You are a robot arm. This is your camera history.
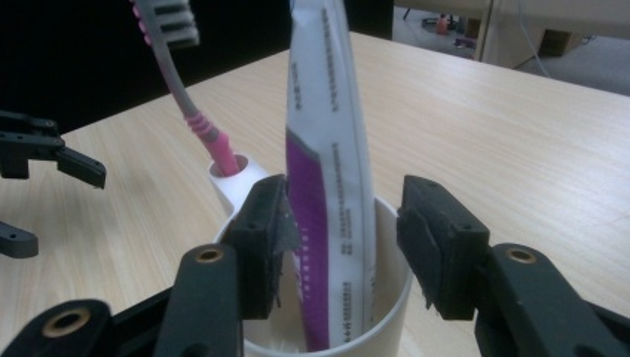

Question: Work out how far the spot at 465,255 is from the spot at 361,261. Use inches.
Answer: 1.9 in.

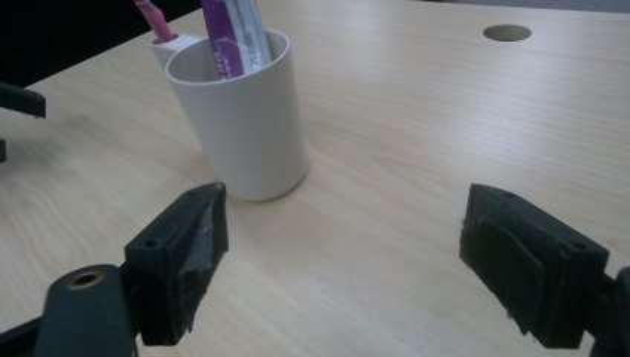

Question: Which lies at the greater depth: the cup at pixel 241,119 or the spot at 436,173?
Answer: The spot at 436,173.

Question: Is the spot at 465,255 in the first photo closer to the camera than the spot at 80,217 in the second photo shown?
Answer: Yes.

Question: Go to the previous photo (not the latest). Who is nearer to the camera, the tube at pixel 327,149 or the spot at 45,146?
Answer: The tube at pixel 327,149.

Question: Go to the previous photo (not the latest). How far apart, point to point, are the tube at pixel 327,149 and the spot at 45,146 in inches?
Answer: 10.3 in.

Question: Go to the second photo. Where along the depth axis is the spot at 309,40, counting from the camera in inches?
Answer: 17.3 in.

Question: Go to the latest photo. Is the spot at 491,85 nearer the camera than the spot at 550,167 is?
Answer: No.

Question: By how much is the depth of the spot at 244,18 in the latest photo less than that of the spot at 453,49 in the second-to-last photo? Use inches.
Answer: 72.9 in.

